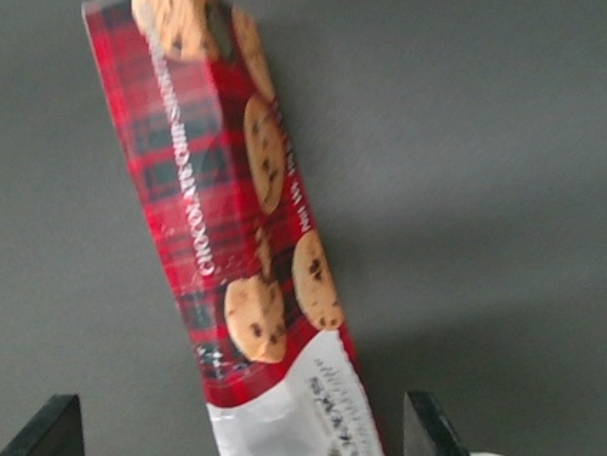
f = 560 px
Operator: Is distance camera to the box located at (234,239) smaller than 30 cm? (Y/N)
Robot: Y
